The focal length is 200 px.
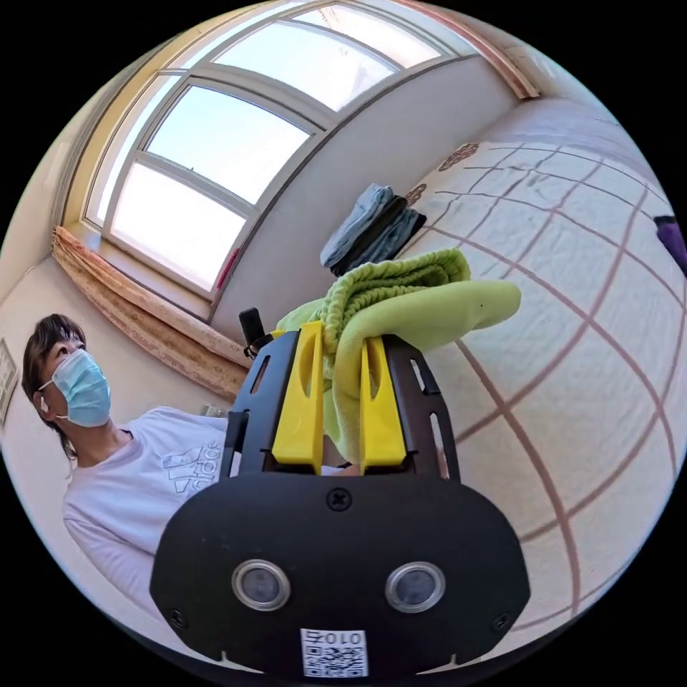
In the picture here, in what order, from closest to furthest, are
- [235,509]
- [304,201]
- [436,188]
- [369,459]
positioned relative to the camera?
[235,509], [369,459], [436,188], [304,201]

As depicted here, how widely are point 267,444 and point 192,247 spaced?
1477 millimetres

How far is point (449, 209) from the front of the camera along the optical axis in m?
0.361

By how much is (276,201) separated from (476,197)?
93.1 centimetres

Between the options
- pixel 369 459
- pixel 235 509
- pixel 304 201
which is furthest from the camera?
pixel 304 201

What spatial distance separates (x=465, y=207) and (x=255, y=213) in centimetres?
100.3

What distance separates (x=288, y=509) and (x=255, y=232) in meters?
1.213

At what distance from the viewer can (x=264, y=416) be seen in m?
0.070

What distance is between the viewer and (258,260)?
1.001 meters

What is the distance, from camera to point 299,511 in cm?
4.2

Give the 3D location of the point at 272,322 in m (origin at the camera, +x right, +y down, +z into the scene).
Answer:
(-0.459, -0.187, 1.235)

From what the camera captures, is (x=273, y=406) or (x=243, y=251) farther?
(x=243, y=251)

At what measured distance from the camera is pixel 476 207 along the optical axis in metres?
0.298

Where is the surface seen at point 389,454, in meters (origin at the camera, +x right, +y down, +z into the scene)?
(0.016, 0.035, 0.061)

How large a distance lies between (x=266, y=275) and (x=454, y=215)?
1000mm

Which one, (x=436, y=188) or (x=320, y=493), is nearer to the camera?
(x=320, y=493)

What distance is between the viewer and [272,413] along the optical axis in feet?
0.232

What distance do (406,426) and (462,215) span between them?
480mm

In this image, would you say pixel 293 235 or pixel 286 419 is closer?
pixel 286 419

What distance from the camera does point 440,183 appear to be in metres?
0.390

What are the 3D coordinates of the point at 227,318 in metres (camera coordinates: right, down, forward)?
(-0.764, -0.219, 1.182)

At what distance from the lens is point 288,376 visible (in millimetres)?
85

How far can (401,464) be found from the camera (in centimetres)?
6.1
